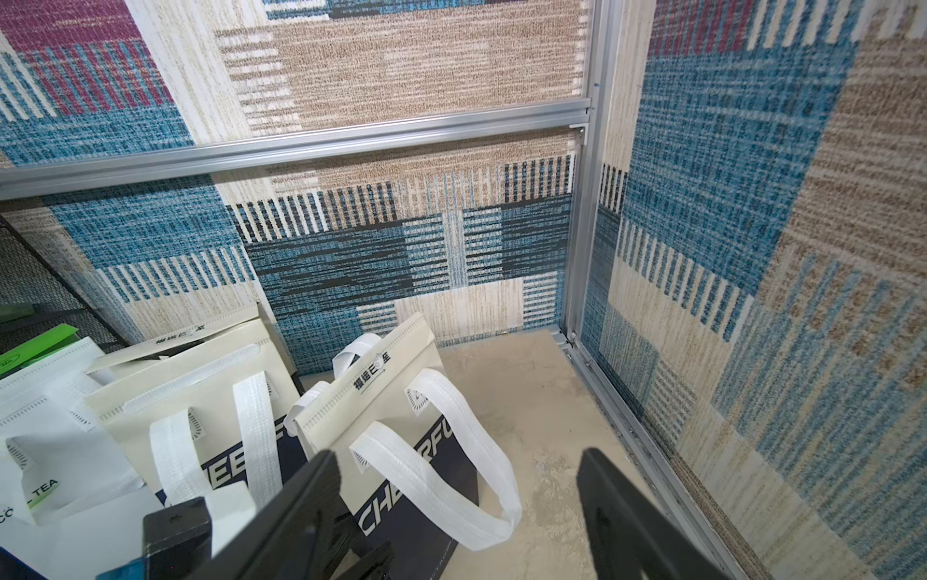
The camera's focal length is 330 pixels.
What is the fingertip distance to the white strip located at (159, 393)? Report lengths in centimetres. Don't use digits.
Answer: Twenty-nine centimetres
Please say distance from gripper finger tip until the white handle located at (384, 450). Report lengths in centimetres. Don't use digits.
Answer: Seventeen centimetres
lateral offset of the bag located at (191, 412) from the gripper fingers? Report lengths in centimetres. Don't use digits.
Answer: Twenty-two centimetres left
If the gripper moves 28 centimetres in the direction it points, is it still short of the bag located at (191, 412), or not?
Answer: No
